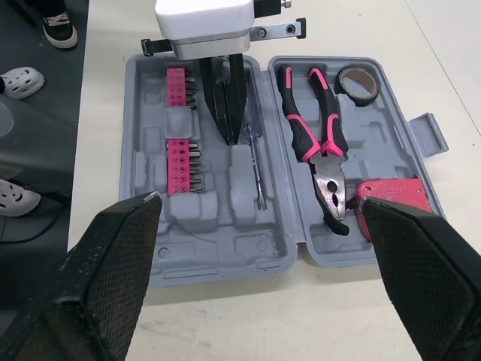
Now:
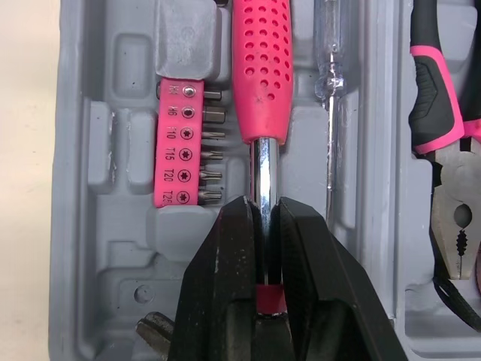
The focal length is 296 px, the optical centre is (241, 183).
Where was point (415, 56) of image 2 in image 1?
[289, 119]
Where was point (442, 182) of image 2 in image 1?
[316, 172]
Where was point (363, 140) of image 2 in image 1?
[268, 155]
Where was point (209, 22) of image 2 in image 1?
[188, 115]
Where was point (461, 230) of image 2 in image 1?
[333, 193]
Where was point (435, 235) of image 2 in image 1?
[320, 197]
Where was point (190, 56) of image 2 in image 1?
[181, 129]
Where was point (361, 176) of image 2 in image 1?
[271, 171]
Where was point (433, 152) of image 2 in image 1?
[308, 158]
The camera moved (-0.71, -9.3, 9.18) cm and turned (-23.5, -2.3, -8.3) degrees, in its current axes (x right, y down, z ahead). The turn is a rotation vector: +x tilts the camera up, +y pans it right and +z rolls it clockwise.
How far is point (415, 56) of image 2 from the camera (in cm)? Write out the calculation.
In image 1: (289, 119)
Lens distortion: small
Corrected for the turn = (289, 119) rotated by (23.5, 2.3, 8.3) degrees = (333, -19)
Shift in x = 333 - 415 = -82 px
Pixels from centre = 333 - 241 = 92 px
Depth = (focal length * move right - pixels from centre * move ahead) / shift = (296 * (-0.71) - 92 * 9.18) / (-82) = (-210.16 - 844.56) / (-82) = -1054.72 / (-82) = 12.9 cm
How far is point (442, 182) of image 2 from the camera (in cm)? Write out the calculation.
In image 1: (316, 172)
Lens distortion: small
Corrected for the turn = (316, 172) rotated by (23.5, 2.3, 8.3) degrees = (348, 54)
Shift in y = 54 - 182 = -128 px
Pixels from centre = 54 - 183 = -129 px
Depth = (focal length * move down - pixels from centre * move ahead) / shift = (296 * (-9.3) - (-129) * 9.18) / (-128) = (-2752.8 - (-1184.22)) / (-128) = -1568.58 / (-128) = 12.3 cm
